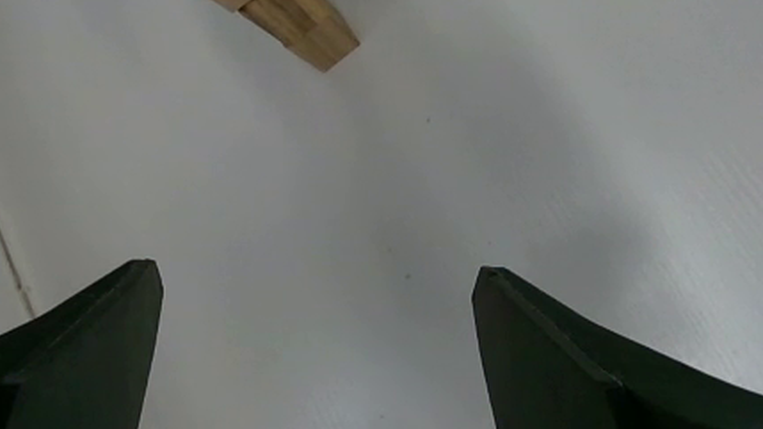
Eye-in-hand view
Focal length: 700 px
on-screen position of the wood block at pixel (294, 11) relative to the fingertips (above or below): above
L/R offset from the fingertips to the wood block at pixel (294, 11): 0.4 in left
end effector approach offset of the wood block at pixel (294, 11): 8.4 in
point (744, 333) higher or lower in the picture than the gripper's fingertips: lower
